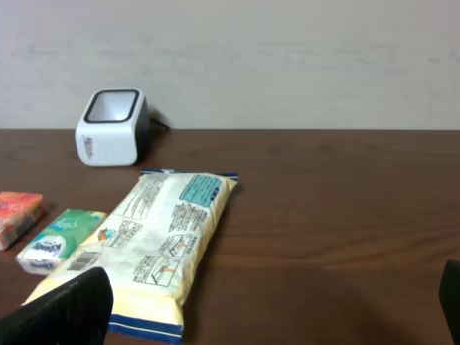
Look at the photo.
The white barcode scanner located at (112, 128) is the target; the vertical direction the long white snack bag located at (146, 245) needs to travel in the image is up.
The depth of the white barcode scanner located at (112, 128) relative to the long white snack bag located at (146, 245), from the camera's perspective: farther.
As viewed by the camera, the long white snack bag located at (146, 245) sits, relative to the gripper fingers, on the left.
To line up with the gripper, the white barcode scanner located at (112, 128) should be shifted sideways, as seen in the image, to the right.
